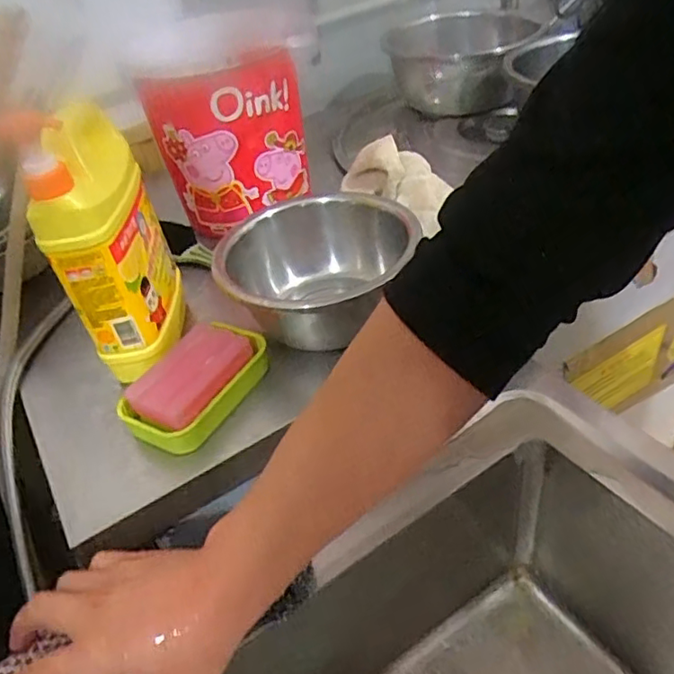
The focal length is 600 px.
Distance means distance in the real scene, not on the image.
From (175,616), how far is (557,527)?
396 millimetres

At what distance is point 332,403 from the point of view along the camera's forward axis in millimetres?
353

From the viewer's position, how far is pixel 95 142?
52.1 centimetres

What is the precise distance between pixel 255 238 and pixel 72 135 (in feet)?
0.651

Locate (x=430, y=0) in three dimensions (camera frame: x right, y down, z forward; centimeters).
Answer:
(14.3, -51.8, 91.7)

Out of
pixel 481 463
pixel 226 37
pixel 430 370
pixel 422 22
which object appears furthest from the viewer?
pixel 422 22

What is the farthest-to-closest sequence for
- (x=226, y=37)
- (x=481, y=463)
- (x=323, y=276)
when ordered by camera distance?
(x=226, y=37) → (x=323, y=276) → (x=481, y=463)

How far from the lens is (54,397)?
56.8cm

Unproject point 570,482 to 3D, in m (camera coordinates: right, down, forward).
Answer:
(0.215, 0.134, 0.549)

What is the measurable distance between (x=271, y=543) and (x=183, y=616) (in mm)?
71

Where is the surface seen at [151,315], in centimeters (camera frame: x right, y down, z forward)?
(-16.9, -1.9, 54.2)

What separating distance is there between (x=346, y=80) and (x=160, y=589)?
0.893m

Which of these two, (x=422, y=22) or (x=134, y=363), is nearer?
(x=134, y=363)

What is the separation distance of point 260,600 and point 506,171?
0.967 ft

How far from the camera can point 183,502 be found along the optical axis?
48.9cm

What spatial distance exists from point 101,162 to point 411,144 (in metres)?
0.570

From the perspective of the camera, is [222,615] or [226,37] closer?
[222,615]

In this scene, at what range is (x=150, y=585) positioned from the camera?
0.380 m

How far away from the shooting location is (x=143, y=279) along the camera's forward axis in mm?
534

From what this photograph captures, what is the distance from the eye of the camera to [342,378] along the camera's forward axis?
36.0cm

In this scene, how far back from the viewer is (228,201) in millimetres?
714

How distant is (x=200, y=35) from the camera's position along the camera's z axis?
0.699 metres

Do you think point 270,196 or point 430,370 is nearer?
point 430,370
